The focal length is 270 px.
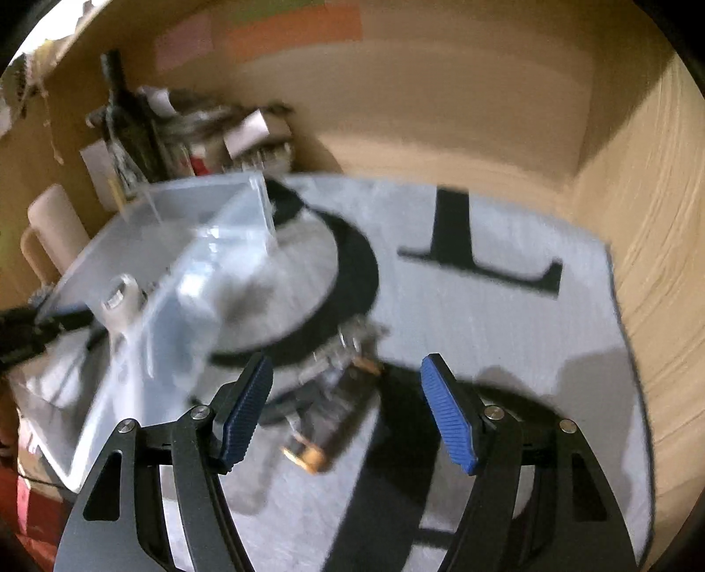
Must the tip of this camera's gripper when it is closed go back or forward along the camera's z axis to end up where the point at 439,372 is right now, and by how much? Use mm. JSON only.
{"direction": "back", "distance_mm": 34}

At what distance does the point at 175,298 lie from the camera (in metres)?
0.149

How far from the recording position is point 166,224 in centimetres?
26.5

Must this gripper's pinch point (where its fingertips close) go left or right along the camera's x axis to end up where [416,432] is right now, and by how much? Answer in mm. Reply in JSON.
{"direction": "right", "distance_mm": 39}

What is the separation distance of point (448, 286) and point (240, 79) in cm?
42.0

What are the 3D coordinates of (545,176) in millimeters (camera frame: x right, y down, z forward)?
(286, -167, 288)

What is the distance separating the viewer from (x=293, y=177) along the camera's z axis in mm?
335

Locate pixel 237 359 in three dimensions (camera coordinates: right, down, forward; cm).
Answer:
(-7.6, 4.8, 17.7)

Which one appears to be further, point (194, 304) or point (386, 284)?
point (386, 284)

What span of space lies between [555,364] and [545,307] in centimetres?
5.7

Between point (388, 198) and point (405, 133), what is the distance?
0.114 metres

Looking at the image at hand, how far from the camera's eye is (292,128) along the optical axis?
356mm

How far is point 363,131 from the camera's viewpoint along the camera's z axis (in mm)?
337

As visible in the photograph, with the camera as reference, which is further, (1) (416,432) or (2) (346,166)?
(2) (346,166)

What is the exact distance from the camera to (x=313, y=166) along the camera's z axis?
0.395 meters

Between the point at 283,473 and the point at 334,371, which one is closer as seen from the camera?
the point at 283,473

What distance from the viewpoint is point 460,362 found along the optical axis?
0.167 m

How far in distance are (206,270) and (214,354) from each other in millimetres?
62

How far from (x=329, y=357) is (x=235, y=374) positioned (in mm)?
66

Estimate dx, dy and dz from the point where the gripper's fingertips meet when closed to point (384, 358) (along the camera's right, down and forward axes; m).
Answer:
(0.024, 0.007, 0.045)

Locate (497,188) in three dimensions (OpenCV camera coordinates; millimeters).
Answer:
(221, -152, 333)

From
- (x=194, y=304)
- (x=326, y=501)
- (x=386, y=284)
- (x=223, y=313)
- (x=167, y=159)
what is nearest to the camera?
(x=326, y=501)

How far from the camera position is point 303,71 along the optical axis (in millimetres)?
285

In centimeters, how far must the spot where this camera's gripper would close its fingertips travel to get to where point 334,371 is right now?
4.1

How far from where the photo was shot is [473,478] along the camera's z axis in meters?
0.115

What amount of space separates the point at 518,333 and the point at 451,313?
0.058 meters

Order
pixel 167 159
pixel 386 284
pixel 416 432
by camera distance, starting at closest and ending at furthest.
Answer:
pixel 416 432 < pixel 386 284 < pixel 167 159
